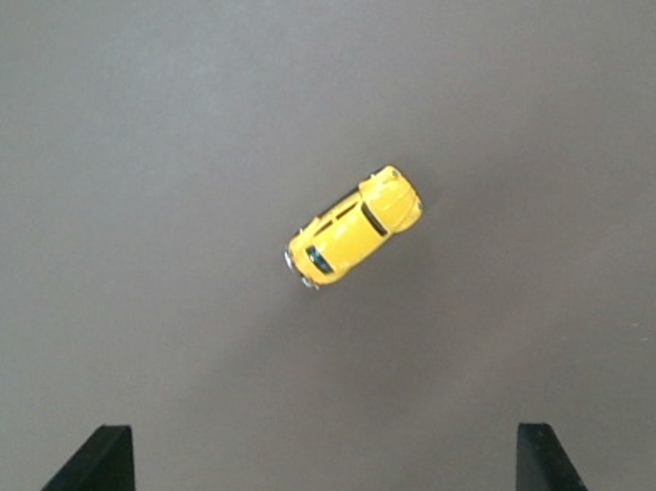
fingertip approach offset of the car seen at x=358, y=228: 31.4cm.
